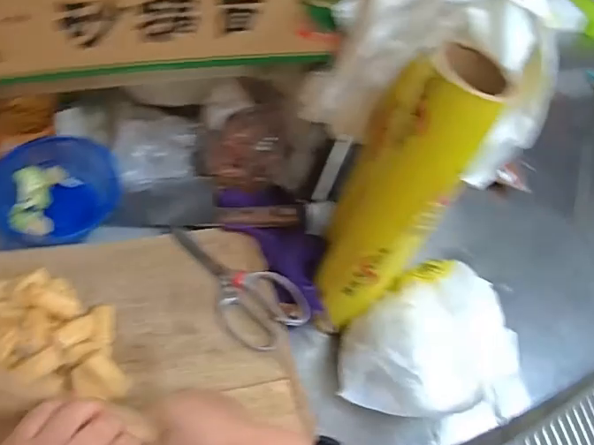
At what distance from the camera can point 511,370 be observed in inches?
26.19

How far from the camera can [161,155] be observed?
790mm

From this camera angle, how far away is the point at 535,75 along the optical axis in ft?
1.82

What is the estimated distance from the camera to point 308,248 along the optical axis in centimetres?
79.3

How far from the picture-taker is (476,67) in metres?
0.44

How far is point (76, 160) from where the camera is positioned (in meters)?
0.72

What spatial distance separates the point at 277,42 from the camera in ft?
1.77

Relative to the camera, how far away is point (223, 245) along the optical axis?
28.50 inches

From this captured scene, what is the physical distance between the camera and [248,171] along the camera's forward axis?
2.542ft
